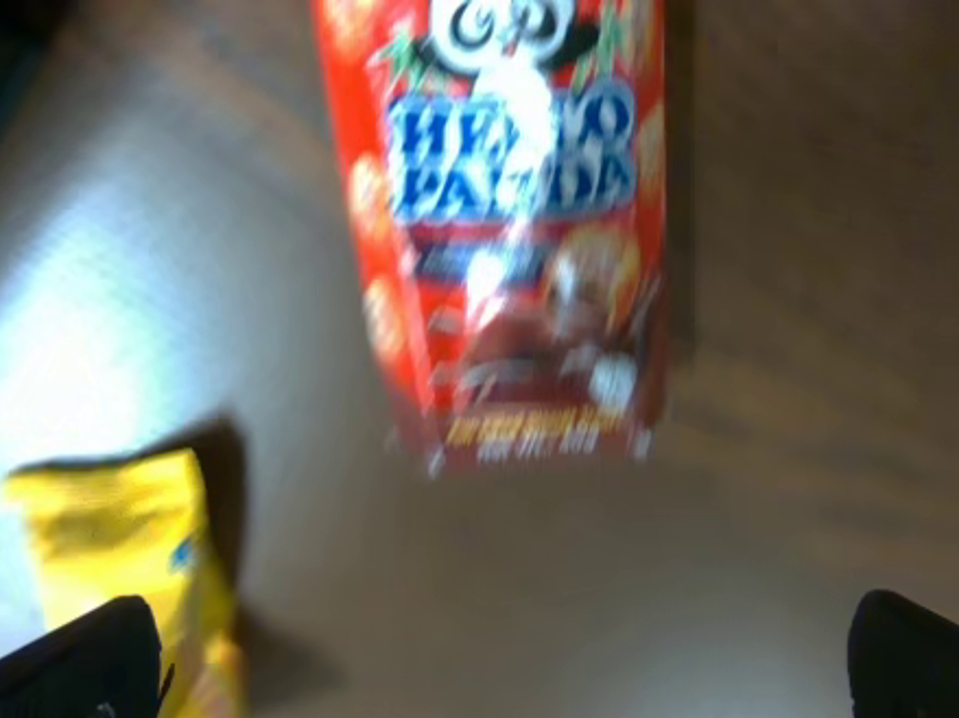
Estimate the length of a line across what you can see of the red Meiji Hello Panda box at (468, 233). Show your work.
Physical size ≈ 7.5 cm
Edges: (355, 235), (663, 232)
Size in the image = √((663 - 355)² + (235 - 232)²) = 308 px
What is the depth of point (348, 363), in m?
0.214
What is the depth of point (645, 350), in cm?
17.8
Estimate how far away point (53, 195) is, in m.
0.190
